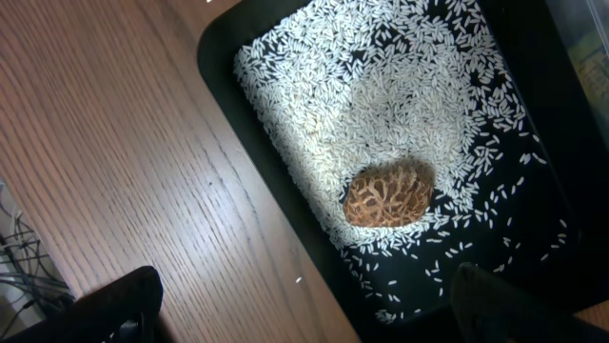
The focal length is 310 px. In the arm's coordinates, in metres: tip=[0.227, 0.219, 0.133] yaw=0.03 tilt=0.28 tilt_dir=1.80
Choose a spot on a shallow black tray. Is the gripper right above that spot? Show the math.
Shallow black tray: at (565, 280)
Where the gripper would land: (316, 184)
Offset right in the picture: about 0.184 m
Offset up in the picture: about -0.066 m
Picture right, in the arm's axes = (cos(yaw), sin(yaw)) = (cos(0.03), sin(0.03)) = (1.000, 0.030)
Picture up, in the arm's axes = (-sin(yaw), cos(yaw)) = (-0.030, 1.000)
Move = offset right * picture right + offset up * picture up = 0.184 * (1.000, 0.030) + (-0.066) * (-0.030, 1.000) = (0.186, -0.060) m
Target = tip + move = (0.227, 0.219) + (0.186, -0.060) = (0.413, 0.159) m
Length of the move = sqrt(0.186^2 + (-0.060)^2) = 0.195 m
Lined up (within 0.02 m)? 0.195 >= 0.02, so no
